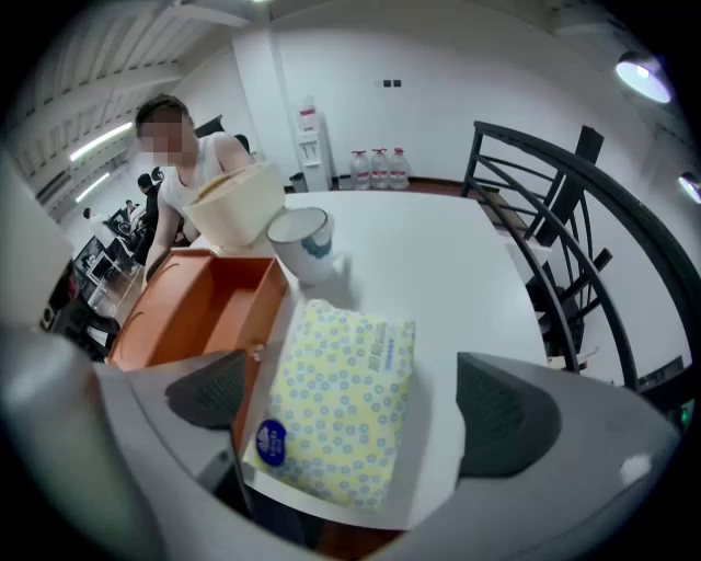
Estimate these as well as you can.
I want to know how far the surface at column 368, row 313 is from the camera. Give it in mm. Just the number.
208

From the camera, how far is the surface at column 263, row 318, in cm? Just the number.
18.8

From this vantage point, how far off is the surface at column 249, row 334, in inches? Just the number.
6.4

